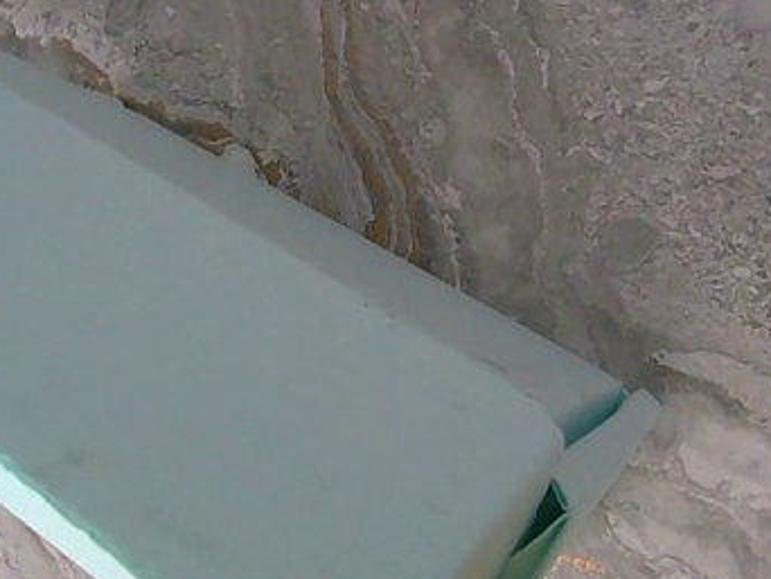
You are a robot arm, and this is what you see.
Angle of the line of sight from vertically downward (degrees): 22
